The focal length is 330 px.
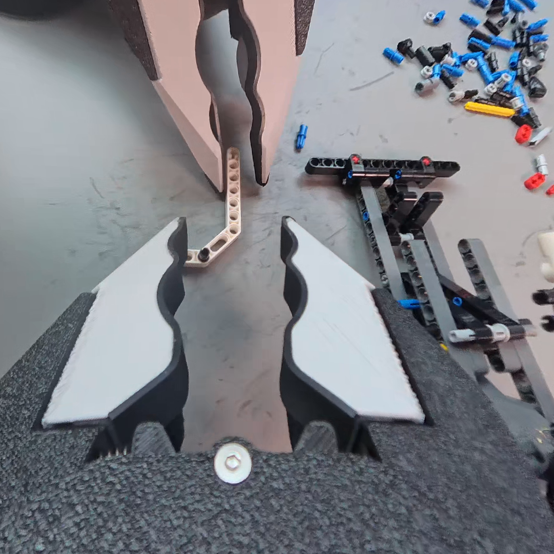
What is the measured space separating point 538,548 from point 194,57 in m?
0.17

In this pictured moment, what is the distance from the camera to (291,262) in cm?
10.7

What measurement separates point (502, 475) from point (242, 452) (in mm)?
44

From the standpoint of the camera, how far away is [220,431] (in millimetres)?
156

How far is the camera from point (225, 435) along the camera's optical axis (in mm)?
156

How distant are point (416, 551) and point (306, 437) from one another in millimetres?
20

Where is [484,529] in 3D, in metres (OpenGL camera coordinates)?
(0.030, -0.037, -0.055)

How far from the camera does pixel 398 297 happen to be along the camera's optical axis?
0.589 ft

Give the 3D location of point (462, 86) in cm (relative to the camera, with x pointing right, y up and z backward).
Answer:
(14.0, 14.8, -26.1)

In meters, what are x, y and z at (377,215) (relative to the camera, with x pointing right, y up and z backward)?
(0.056, 0.037, -0.197)

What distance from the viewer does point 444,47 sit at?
0.26 metres

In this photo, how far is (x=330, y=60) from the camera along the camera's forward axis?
0.23 metres

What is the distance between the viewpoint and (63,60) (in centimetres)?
17.3

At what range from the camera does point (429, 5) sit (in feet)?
0.91

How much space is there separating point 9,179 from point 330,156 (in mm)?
186

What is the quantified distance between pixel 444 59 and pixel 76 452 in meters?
0.33

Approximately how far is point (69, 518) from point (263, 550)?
0.03 meters

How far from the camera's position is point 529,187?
250mm
